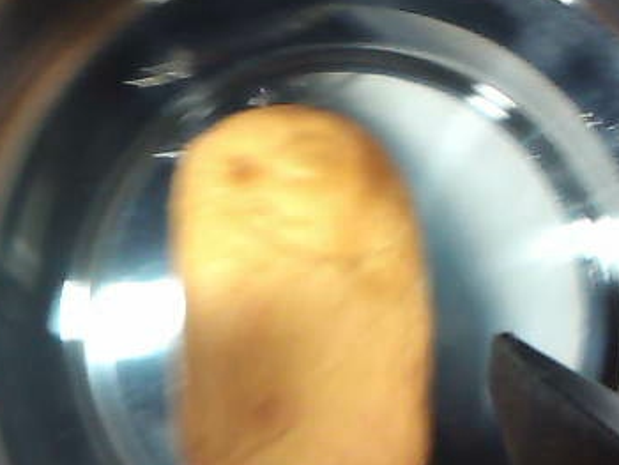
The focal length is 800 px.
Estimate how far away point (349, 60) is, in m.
0.204
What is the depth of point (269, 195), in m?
0.147
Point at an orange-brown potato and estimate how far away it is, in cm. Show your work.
Position in the image: (298, 331)
Opposite edges: (179, 345), (433, 339)
Span in pixels = √((433 - 179)² + (345 - 339)²) = 254 px
True span ≈ 4.7 cm
Distance from the camera = focal length × true span / span in pixels = 800 × 4.7 / 254 = 14.8 cm
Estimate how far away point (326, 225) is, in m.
0.144
